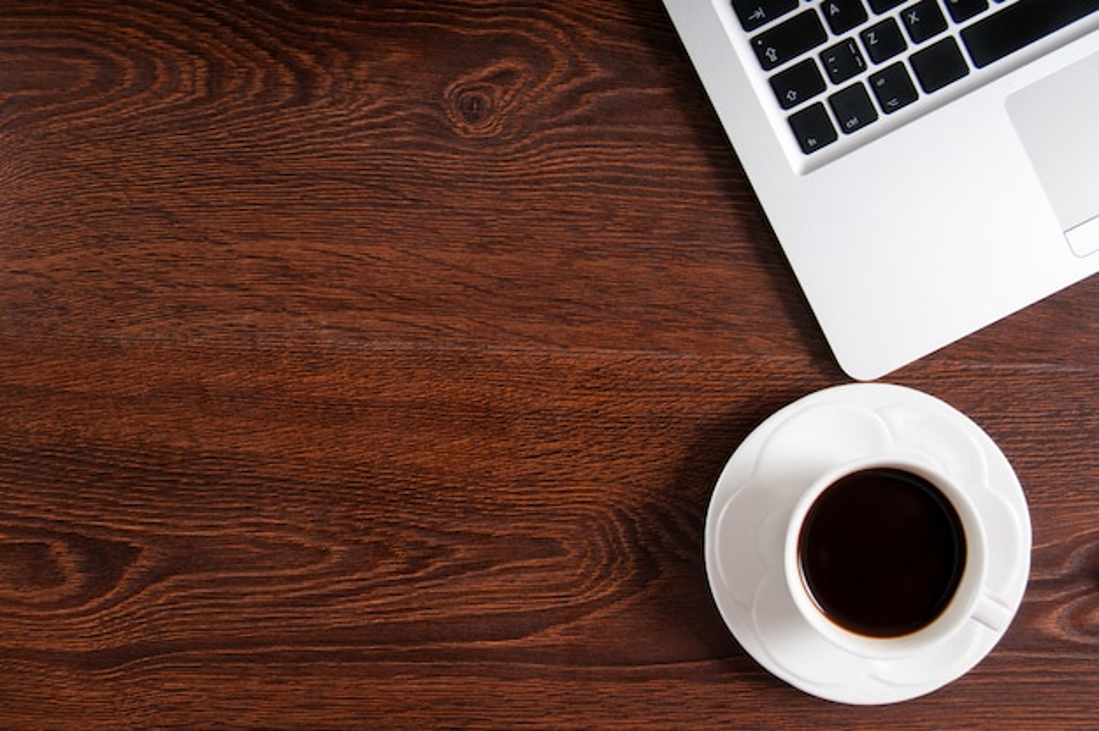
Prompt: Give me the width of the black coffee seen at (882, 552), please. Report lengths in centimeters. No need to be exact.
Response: Roughly 7cm.

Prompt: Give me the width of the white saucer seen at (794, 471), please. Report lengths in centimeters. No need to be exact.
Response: Roughly 13cm.

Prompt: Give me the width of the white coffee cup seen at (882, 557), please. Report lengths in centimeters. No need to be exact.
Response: Roughly 8cm.

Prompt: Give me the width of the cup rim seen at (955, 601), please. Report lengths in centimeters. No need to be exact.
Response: Roughly 8cm.

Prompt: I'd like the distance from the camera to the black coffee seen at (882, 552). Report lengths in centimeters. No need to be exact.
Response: 74cm.

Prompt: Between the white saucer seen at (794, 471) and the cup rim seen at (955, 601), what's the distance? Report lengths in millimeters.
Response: I'd say 81mm.

